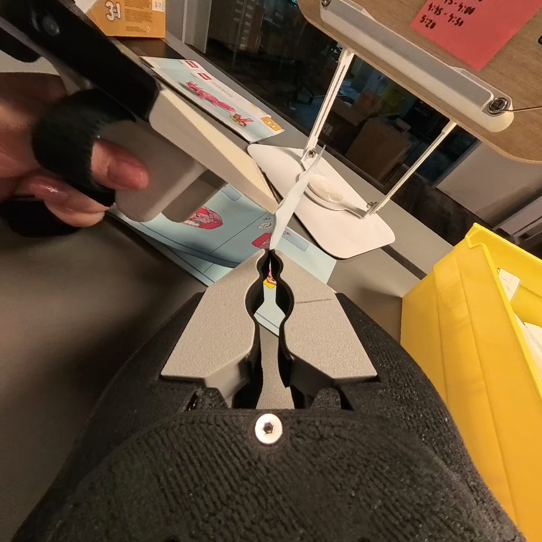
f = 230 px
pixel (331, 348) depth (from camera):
72 millimeters.
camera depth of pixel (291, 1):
3013 millimeters.
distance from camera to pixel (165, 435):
49 millimeters.
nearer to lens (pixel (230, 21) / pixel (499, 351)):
Pixel (499, 351).
